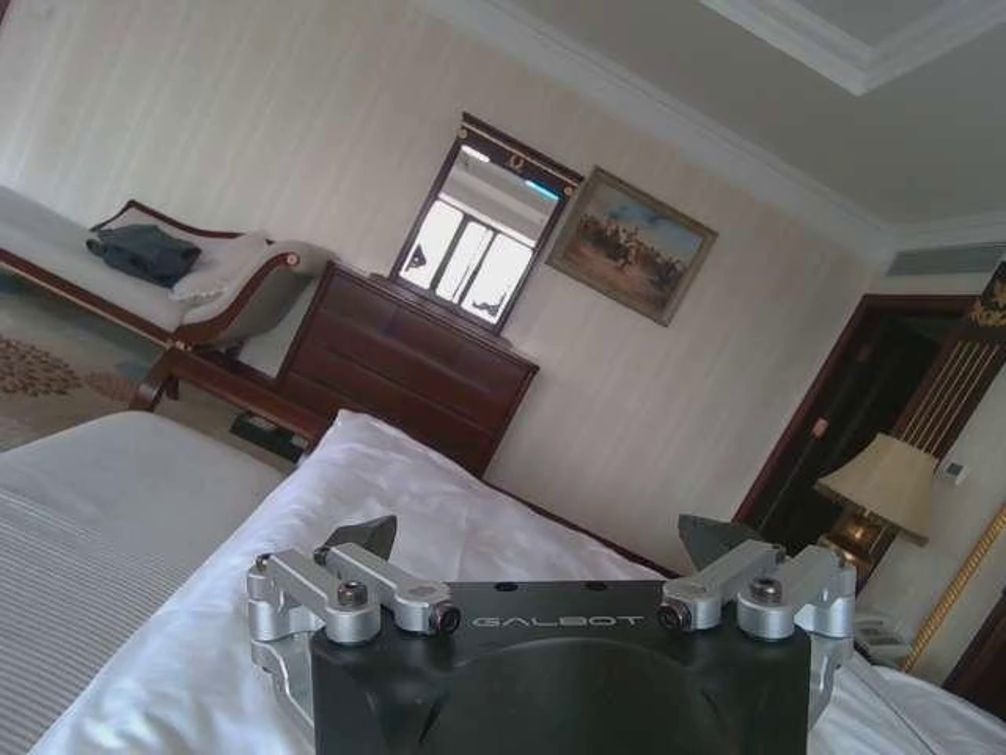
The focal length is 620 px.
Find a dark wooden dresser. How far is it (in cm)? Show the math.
Position in the image: (379, 353)
Edges: (302, 325), (510, 418)
Size in the image = sqrt((510 - 302)^2 + (418 - 325)^2) = 228 px
Physical size: about 113.0 cm
Depth = focal length * physical size / size in the image = 620 * 113.0 / 228 = 307.3 cm
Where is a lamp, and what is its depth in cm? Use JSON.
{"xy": [882, 486], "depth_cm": 234.3}
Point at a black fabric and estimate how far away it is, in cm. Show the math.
Position in the image: (145, 252)
Edges: (130, 274), (153, 226)
Size in the image = sqrt((153 - 130)^2 + (274 - 226)^2) = 53 px
Physical size: about 26.2 cm
Depth = focal length * physical size / size in the image = 620 * 26.2 / 53 = 306.5 cm
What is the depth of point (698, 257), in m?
3.55
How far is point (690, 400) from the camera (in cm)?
368.9
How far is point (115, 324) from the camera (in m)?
3.26
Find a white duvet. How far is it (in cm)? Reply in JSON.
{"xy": [183, 691], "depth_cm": 57.9}
